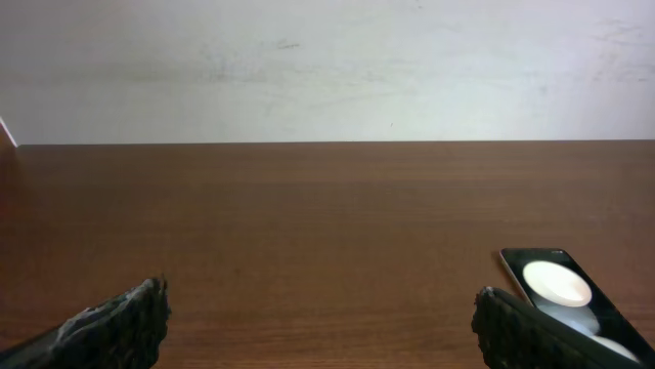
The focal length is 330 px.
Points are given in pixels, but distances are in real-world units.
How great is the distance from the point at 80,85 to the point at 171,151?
7.05 inches

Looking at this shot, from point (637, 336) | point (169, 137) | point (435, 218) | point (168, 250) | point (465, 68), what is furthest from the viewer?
point (169, 137)

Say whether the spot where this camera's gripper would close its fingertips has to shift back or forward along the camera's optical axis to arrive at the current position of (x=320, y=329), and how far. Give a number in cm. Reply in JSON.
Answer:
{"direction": "forward", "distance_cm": 18.6}

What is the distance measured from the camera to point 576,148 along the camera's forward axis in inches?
23.85

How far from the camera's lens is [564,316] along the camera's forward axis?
0.286 meters

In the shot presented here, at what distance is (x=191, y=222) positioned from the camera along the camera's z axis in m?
0.410

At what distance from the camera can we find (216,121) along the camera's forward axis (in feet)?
1.959

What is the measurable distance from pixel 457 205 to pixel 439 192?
0.037 m

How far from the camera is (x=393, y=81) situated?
0.573 metres

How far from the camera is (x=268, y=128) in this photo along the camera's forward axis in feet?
1.996

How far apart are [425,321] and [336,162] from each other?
1.043 feet

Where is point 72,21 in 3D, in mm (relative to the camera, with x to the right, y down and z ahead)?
(-396, -254, 508)

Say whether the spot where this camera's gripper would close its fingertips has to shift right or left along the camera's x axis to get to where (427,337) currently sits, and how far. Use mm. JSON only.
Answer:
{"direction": "right", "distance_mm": 83}

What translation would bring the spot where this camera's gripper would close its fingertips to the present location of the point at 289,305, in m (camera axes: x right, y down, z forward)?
(-0.035, 0.076, 0.207)

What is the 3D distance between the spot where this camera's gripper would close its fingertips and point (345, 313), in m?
0.216

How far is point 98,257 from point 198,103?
1.038 ft

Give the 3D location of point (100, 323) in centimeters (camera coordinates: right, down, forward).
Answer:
(-4.8, 2.9, 6.9)

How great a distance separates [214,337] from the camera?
0.274 metres

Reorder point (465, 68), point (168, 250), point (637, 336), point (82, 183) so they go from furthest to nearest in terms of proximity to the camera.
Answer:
point (465, 68) → point (82, 183) → point (168, 250) → point (637, 336)

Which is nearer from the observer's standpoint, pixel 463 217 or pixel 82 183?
pixel 463 217

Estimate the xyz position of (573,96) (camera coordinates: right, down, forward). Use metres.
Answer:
(0.442, -0.160, 0.594)

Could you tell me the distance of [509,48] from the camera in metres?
0.550

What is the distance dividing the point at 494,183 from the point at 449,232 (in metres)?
0.156

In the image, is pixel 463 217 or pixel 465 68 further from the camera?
pixel 465 68

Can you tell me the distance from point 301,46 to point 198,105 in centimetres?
20.7

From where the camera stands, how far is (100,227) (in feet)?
1.317

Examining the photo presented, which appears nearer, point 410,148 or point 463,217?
point 463,217
